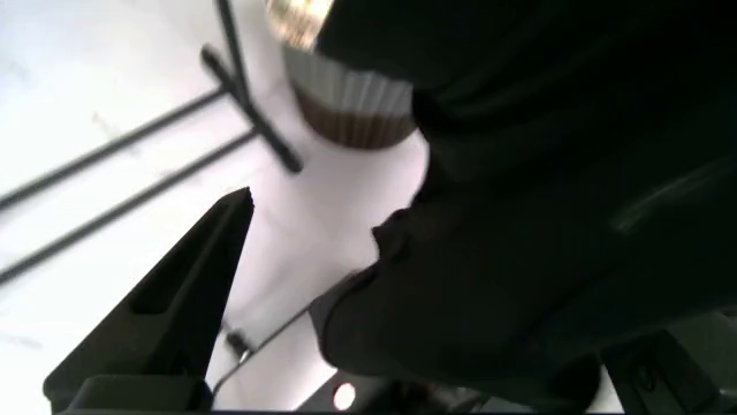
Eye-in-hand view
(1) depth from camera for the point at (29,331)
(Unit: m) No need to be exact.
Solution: 0.67
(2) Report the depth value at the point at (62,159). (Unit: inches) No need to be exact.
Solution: 31
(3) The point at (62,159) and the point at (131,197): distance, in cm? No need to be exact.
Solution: 18
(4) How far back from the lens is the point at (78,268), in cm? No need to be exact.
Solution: 72
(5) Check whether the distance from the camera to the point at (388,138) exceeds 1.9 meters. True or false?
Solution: false
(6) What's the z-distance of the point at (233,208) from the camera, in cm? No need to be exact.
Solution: 19
